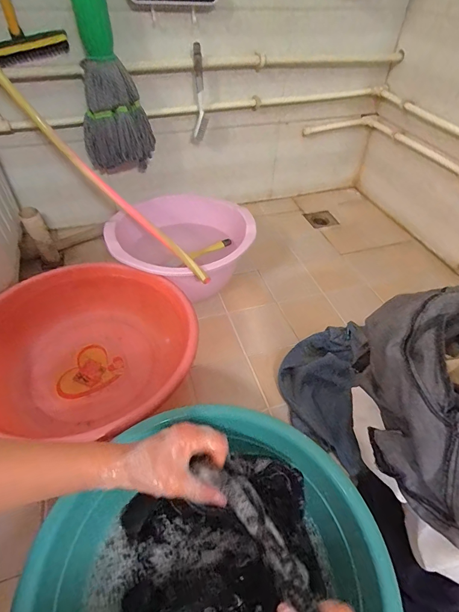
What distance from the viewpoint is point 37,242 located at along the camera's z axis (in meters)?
1.02

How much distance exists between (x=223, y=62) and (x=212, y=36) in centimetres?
8.7

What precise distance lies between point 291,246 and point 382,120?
0.57 metres

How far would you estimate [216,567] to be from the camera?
0.50 metres

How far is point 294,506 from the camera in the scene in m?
0.48

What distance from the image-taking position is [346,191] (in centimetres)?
147.3

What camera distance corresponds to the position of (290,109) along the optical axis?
1.19m

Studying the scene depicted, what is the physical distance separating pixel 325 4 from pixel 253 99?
1.067ft

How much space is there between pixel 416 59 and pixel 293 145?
46.7 cm

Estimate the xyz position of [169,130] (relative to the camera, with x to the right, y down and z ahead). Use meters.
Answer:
(-0.187, -0.549, 1.077)

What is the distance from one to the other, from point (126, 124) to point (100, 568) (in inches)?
38.81

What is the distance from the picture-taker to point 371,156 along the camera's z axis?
1339 millimetres

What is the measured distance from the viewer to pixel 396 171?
4.122 feet

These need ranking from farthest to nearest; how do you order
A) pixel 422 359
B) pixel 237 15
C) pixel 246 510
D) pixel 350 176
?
pixel 350 176 > pixel 237 15 > pixel 422 359 > pixel 246 510

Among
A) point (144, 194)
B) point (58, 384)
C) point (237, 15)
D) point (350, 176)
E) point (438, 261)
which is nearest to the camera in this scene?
point (58, 384)

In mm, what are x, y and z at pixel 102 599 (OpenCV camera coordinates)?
(-174, 402, 472)

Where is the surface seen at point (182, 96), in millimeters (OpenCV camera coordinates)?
(-139, -622, 1023)

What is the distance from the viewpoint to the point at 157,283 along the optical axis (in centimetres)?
80.9

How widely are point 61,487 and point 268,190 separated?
125.9cm

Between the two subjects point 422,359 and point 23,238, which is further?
point 23,238

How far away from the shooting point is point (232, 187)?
130.7cm

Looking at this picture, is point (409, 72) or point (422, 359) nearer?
point (422, 359)

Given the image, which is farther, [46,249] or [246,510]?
[46,249]
